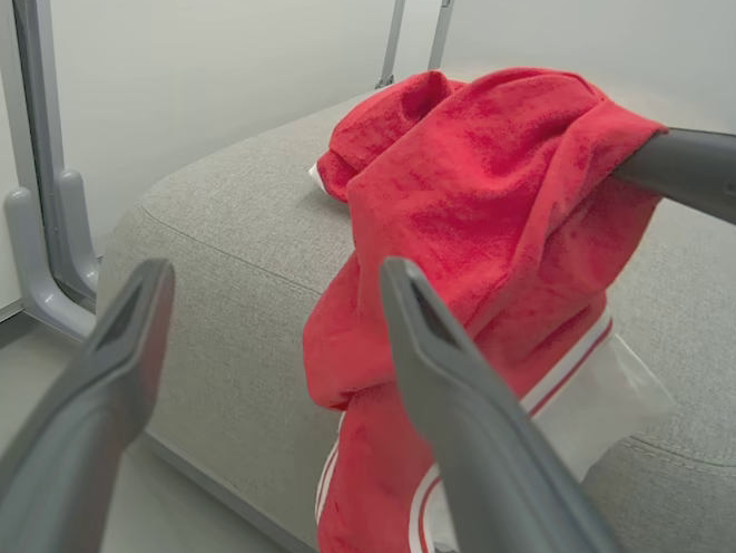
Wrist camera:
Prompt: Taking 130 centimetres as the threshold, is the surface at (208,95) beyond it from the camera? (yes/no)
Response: no

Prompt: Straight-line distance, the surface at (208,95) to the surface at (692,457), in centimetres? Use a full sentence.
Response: The surface at (208,95) and the surface at (692,457) sit about 82.4 centimetres from each other.

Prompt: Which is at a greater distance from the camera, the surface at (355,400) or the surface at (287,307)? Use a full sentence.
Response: For the surface at (355,400) versus the surface at (287,307), the deeper object is the surface at (287,307).

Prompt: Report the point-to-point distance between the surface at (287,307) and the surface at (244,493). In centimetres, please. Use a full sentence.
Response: The surface at (287,307) and the surface at (244,493) sit about 19.8 centimetres from each other.

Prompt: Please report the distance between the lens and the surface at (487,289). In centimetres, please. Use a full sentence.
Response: The range from the camera to the surface at (487,289) is 18.5 centimetres.

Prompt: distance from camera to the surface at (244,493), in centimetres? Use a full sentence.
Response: The surface at (244,493) is at a depth of 48.2 centimetres.

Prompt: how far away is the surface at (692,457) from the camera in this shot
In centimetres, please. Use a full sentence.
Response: In camera coordinates, the surface at (692,457) has a depth of 32.4 centimetres.

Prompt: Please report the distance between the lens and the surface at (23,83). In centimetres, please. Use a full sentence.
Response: From the look of it, the surface at (23,83) is 59.3 centimetres from the camera.

